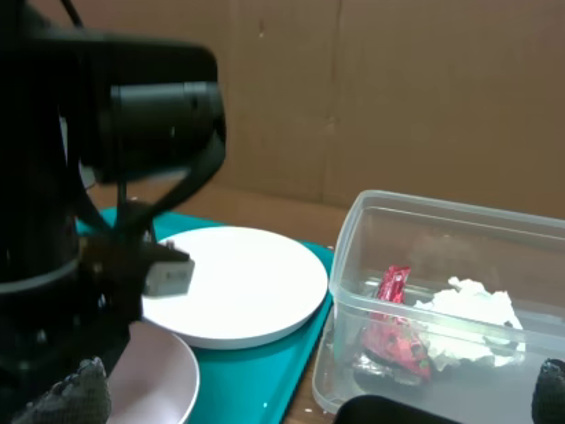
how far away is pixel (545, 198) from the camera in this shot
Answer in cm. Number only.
53.9
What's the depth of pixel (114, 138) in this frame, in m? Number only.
0.189
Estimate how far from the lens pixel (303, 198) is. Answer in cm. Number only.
65.8
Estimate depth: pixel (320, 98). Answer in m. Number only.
0.591
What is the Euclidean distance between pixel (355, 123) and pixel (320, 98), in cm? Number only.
5.6
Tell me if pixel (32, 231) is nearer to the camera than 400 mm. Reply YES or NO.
YES.
